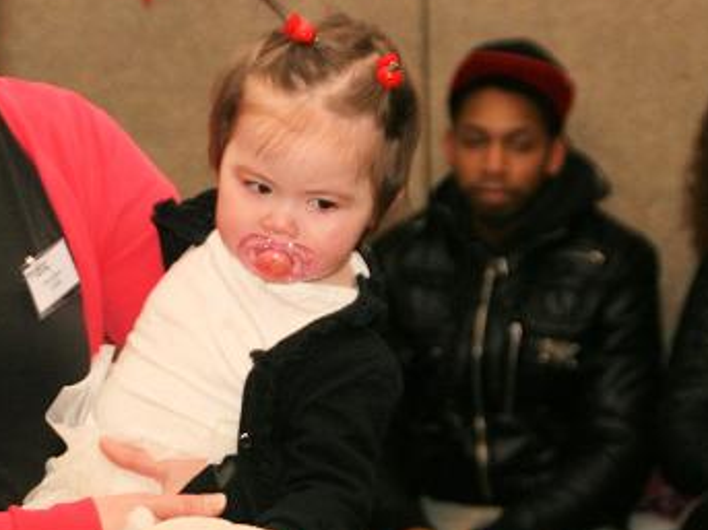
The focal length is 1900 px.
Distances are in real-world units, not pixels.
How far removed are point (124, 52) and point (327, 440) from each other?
3.61 metres

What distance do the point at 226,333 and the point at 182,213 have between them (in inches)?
6.0

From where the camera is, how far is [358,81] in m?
1.90

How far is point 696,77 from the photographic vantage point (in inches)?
191

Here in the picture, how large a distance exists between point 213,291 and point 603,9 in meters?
3.20

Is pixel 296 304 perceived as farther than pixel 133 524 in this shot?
Yes

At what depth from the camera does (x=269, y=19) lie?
16.5 ft

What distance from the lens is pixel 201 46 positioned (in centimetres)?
517

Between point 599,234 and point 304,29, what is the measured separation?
2.39 metres

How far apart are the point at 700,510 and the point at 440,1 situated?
65.1 inches

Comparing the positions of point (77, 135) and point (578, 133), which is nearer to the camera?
point (77, 135)

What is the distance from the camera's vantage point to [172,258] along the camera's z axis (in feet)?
6.42

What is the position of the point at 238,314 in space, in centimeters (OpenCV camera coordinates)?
(-11, 5, 185)

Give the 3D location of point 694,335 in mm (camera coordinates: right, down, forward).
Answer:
(729, 150, 4190)

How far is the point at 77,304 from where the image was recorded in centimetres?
174

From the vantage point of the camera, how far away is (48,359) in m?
1.68

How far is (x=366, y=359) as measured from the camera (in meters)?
1.80

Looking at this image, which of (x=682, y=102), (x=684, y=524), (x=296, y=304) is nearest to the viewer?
(x=296, y=304)

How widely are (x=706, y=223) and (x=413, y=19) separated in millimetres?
1073

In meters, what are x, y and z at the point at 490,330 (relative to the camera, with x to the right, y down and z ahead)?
(0.29, 0.14, 4.16)

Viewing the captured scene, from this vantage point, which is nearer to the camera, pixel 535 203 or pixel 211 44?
pixel 535 203

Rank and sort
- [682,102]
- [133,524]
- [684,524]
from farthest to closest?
1. [682,102]
2. [684,524]
3. [133,524]

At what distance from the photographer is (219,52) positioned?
515cm
